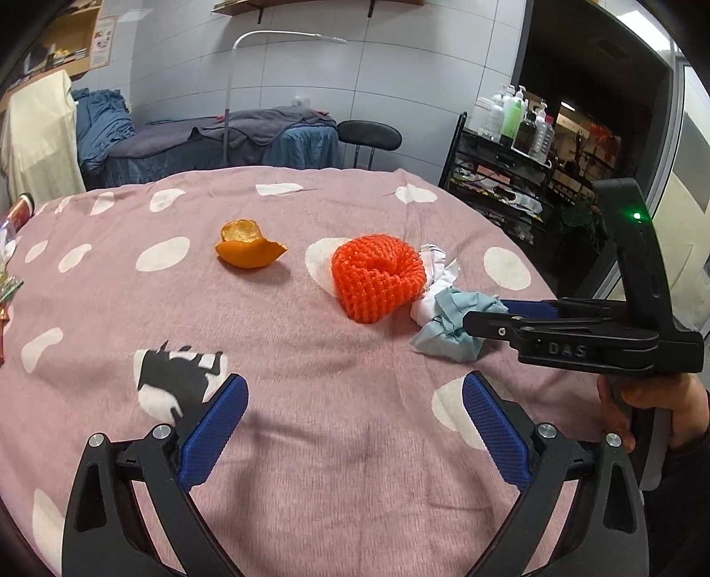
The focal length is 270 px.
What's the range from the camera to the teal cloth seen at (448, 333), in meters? Depth: 0.210m.
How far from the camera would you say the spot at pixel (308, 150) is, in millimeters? Maybe 915mm.
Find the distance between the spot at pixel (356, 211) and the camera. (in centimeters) Approximately 31.6cm.
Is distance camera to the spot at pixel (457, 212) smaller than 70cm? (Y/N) Y.
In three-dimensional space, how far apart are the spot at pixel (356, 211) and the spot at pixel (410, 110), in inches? About 44.9in apart.
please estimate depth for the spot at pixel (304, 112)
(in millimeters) Around 963mm.
